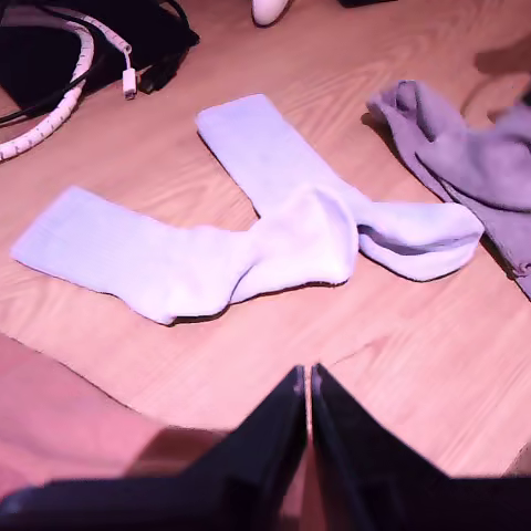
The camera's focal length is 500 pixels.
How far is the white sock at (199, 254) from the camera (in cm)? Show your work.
True size ≈ 23.4 cm
Edge pixels: (12, 256), (355, 254)
Apparent size = sqrt((355 - 12)^2 + (256 - 254)^2) = 343 px
Depth = focal length * true size / apparent size = 500 * 23.4 / 343 = 34.1 cm
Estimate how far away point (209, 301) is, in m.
0.308
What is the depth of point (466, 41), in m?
0.501
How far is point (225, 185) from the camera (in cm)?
39.2
